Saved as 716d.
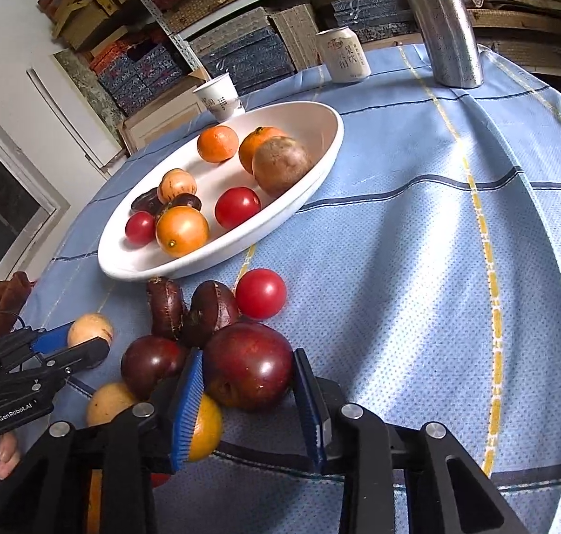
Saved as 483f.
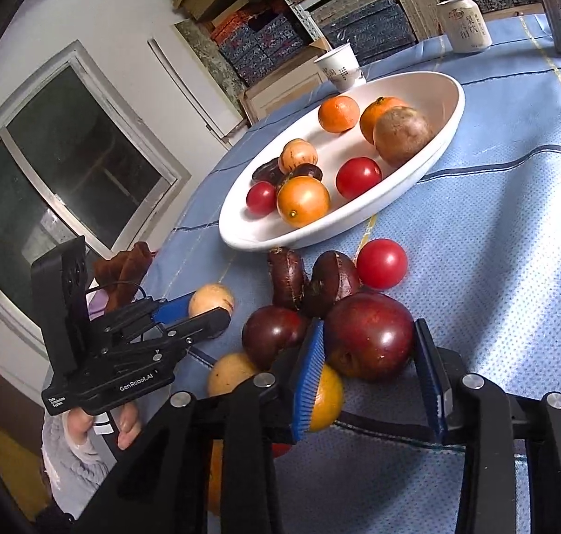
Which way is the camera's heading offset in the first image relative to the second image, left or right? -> Right.
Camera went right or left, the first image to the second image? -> Left.
